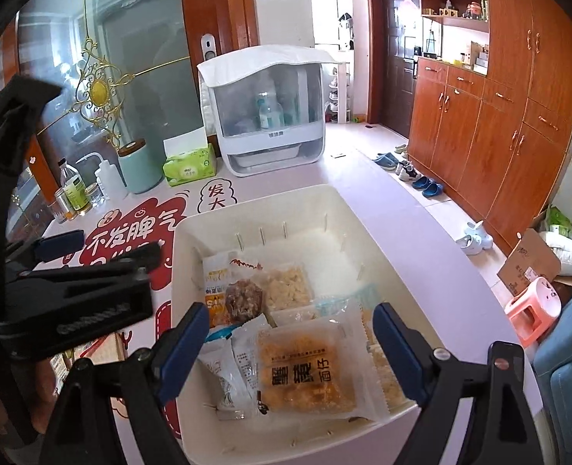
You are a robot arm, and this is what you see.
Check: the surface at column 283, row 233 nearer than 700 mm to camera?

Yes

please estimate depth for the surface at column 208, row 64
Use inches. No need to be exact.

Depth: 15 in.

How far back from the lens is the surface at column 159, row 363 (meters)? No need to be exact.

It's about 0.07 m away.

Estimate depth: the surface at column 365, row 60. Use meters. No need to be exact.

The camera is 2.32 m from the surface at column 365, row 60.

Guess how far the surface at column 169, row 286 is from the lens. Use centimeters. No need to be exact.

Roughly 34 cm from the viewpoint.

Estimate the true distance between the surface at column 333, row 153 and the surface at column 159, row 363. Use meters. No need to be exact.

About 0.64 m.

